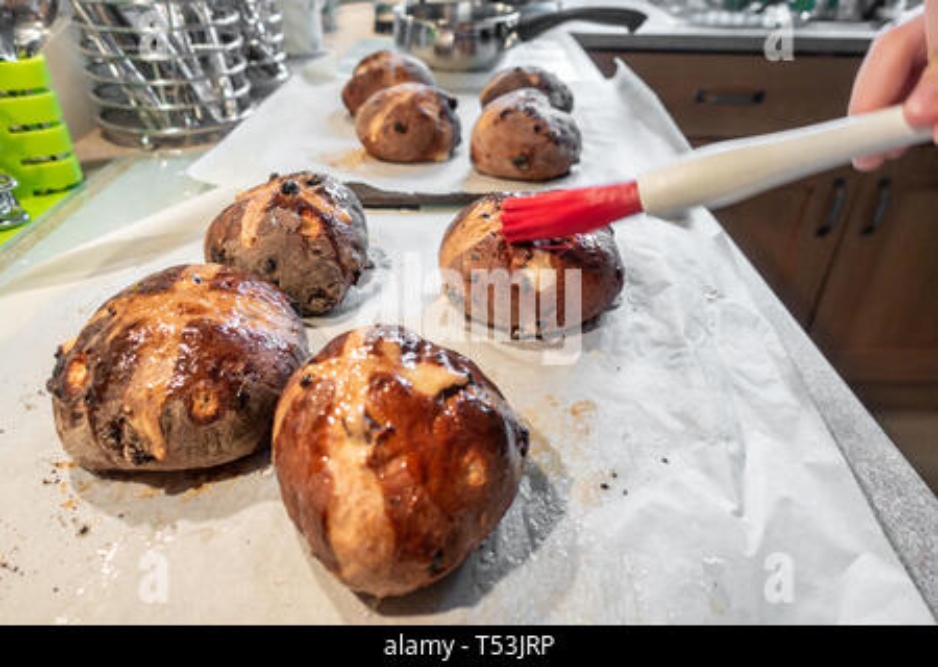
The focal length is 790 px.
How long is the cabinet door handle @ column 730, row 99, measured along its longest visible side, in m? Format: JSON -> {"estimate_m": 0.13}
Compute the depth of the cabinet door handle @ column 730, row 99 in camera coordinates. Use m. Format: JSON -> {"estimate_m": 1.49}
